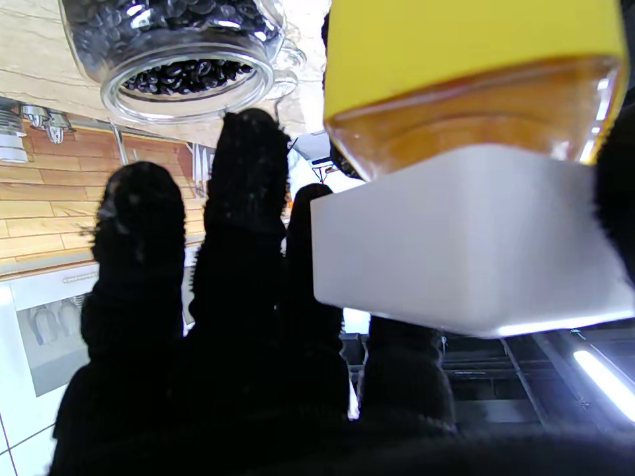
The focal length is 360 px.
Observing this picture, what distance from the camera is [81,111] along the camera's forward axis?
19.50 inches

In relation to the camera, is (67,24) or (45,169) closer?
(67,24)

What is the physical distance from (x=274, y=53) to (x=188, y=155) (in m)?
0.774

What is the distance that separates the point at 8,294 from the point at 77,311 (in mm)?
103

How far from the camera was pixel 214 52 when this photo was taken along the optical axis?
0.550 feet

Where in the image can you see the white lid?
(464, 244)

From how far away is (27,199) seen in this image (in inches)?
20.11

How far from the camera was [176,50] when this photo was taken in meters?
0.163

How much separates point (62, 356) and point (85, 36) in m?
0.522

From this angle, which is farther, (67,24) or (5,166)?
(5,166)

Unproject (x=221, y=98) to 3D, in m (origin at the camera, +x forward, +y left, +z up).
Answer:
(0.242, 0.067, 0.096)

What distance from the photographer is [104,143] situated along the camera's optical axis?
674 mm

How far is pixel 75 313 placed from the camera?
53.9 cm

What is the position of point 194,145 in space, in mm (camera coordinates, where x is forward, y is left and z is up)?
(927, 329, 245)

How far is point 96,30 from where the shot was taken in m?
0.158

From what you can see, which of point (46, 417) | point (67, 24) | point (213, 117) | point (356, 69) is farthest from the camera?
point (46, 417)

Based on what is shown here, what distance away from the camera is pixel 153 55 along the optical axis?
0.162 meters

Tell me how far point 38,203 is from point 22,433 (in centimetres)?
33.3
